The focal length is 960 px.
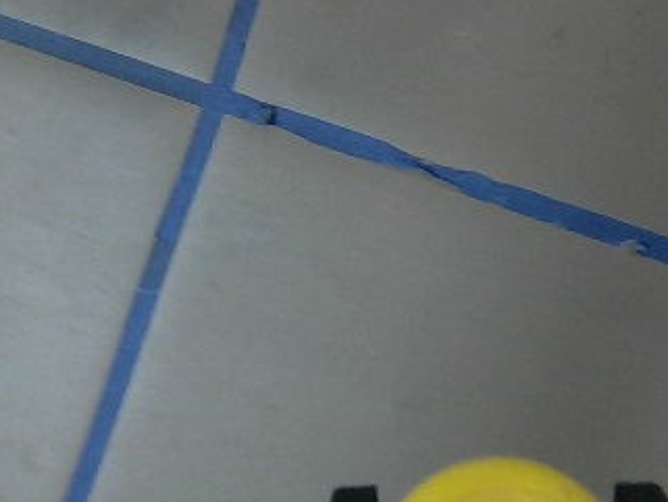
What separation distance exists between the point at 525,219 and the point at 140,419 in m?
0.181

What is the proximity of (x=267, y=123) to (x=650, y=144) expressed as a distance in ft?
0.505

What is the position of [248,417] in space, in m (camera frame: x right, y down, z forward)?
(-0.034, 0.068, 0.405)

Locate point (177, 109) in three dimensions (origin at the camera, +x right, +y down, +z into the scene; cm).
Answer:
(-6.5, -5.9, 40.6)

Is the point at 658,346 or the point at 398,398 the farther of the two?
the point at 398,398

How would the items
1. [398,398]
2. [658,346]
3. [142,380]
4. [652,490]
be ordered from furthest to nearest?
[142,380] → [398,398] → [658,346] → [652,490]

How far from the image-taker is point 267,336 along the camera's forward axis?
0.402 meters

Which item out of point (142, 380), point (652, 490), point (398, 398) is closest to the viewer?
point (652, 490)

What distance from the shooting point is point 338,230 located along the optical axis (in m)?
0.392

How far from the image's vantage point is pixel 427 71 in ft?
1.248

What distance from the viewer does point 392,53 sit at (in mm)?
383

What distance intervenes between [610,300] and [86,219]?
0.721 feet

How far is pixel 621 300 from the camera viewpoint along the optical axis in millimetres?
367

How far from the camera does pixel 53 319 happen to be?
16.69 inches

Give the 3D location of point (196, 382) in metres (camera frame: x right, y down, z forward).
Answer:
(-0.056, 0.054, 0.410)

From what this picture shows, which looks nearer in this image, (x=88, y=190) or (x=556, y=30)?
(x=556, y=30)

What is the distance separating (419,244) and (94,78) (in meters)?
0.155

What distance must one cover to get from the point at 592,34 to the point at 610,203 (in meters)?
0.066

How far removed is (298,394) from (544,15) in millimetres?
182

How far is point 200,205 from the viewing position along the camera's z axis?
406 mm

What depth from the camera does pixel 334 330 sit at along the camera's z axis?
39.5cm

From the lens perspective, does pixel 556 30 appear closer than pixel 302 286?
Yes

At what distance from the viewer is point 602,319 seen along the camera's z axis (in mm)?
369
